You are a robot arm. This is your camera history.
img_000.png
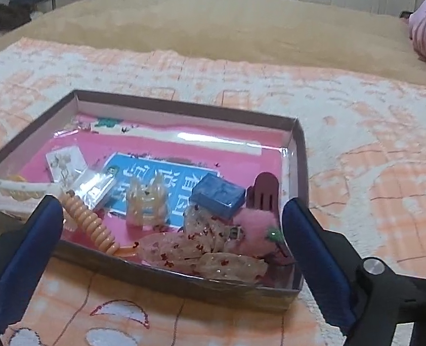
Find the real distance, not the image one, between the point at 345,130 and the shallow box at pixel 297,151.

~11.8 cm

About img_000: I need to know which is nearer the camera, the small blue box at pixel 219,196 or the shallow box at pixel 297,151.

the small blue box

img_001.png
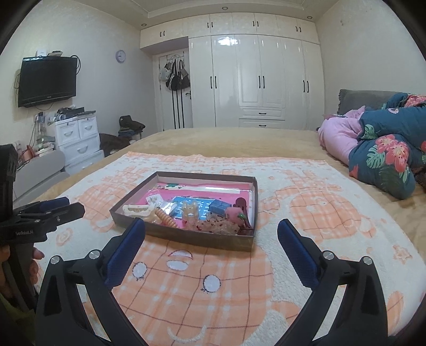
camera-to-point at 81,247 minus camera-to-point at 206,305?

~7.1 cm

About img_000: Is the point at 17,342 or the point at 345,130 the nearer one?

the point at 17,342

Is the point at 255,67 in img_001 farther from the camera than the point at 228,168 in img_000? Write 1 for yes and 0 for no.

1

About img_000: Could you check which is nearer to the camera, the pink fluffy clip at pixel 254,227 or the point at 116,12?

the pink fluffy clip at pixel 254,227

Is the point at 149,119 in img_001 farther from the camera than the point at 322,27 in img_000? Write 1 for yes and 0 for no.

1

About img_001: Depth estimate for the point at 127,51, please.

~192.9 cm

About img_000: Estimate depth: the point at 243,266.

~18.8 cm

